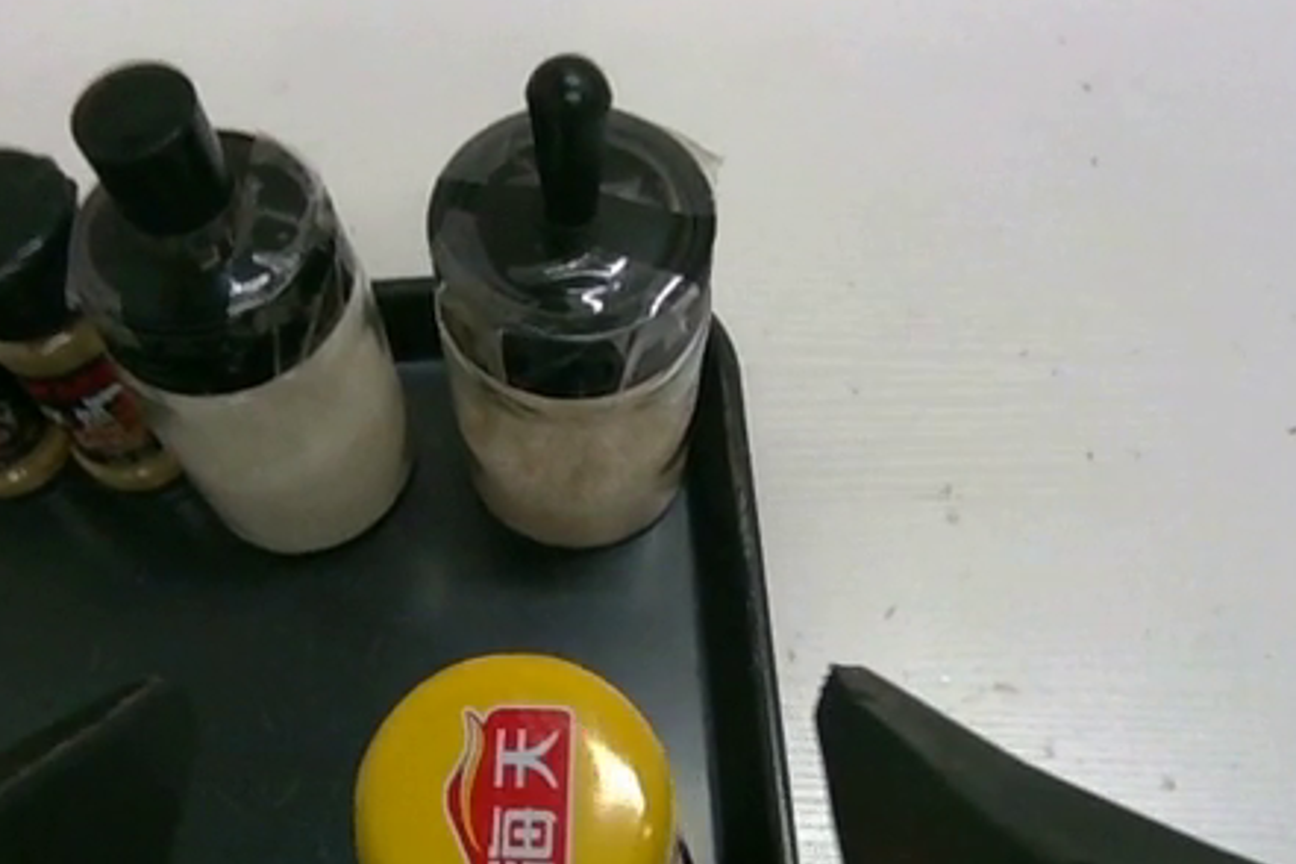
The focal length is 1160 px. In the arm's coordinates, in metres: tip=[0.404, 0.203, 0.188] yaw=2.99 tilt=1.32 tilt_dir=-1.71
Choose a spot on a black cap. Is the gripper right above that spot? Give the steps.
Black cap: at (139, 127)
Where the gripper would land: (501, 700)
Error right in the picture ≈ -0.069 m
Error up in the picture ≈ 0.117 m
Picture right, in the arm's axes = (cos(yaw), sin(yaw)) = (cos(2.99), sin(2.99)) = (-0.989, 0.151)
Picture up, in the arm's axes = (-sin(yaw), cos(yaw)) = (-0.151, -0.989)
Move = error right · picture right + error up · picture up = -0.069 · (-0.989, 0.151) + 0.117 · (-0.151, -0.989) = (0.051, -0.126) m
Goal = tip + move = (0.404, 0.203) + (0.051, -0.126) = (0.455, 0.077) m
Distance to move = √(0.051² + (-0.126)²) = 0.136 m
Lined up (within 0.02 m)? 0.136 ≥ 0.02, so no
